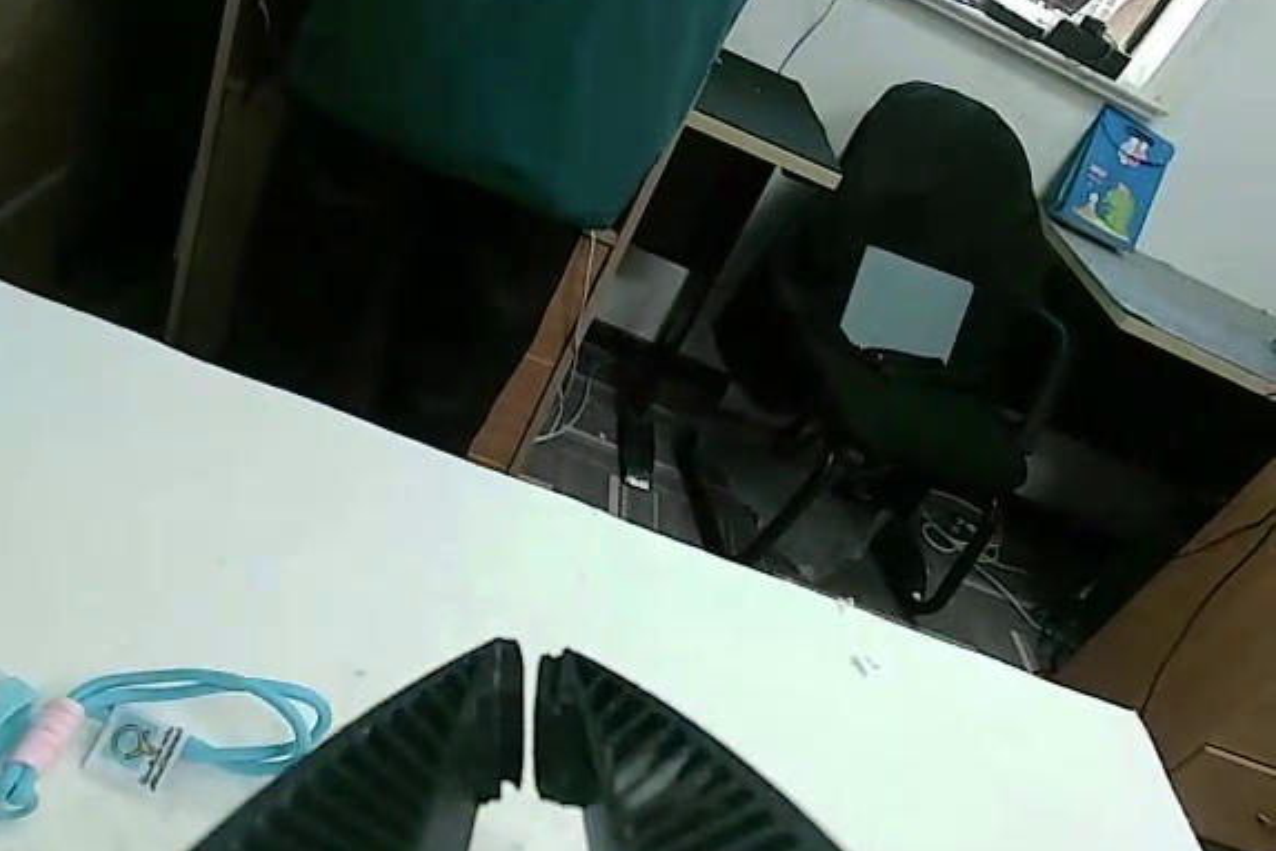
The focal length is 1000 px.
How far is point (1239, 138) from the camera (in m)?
2.453
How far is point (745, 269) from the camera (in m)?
2.424
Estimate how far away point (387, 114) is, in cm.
106.5
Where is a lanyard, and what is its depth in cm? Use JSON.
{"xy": [227, 756], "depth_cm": 39.5}
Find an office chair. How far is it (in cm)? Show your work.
Position in the image: (936, 176)
Endpoints: (743, 286), (1052, 405)
Size in the image = sqrt((1052 - 743)^2 + (405 - 286)^2) = 331 px
Real size: about 75.1 cm
Depth = focal length * real size / size in the image = 1000 * 75.1 / 331 = 226.9 cm
